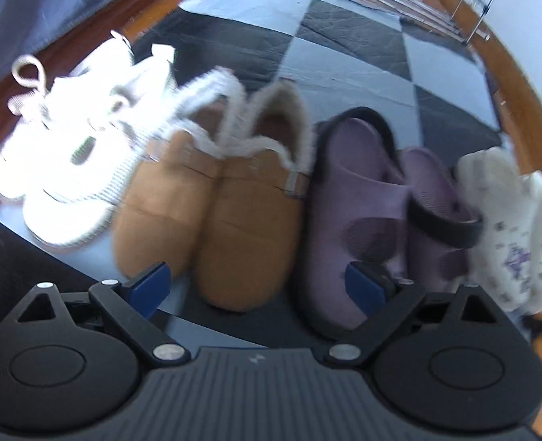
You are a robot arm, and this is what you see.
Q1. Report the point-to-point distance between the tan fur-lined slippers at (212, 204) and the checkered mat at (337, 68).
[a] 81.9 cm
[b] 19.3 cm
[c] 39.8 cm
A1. [c] 39.8 cm

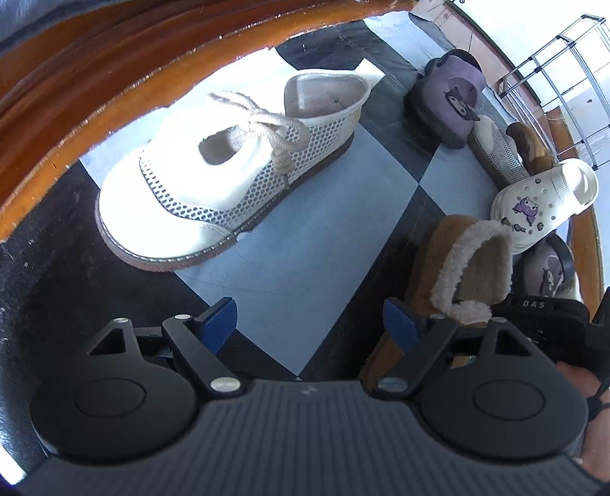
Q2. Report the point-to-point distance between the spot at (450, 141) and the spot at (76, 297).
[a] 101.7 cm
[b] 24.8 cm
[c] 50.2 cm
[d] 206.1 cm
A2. [c] 50.2 cm

